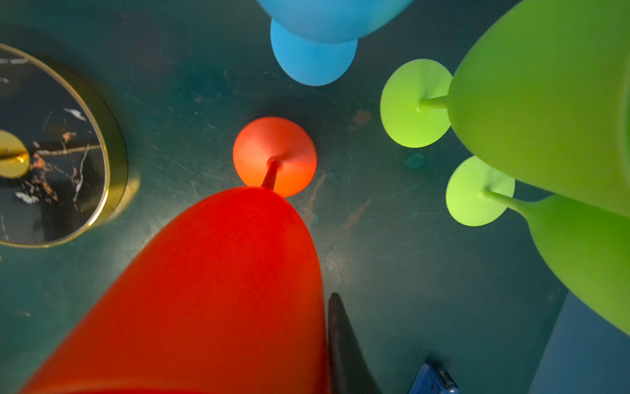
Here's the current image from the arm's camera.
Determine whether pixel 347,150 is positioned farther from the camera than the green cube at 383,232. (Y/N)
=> I can't tell, because I don't see any green cube.
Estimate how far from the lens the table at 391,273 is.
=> About 24.9 centimeters from the camera.
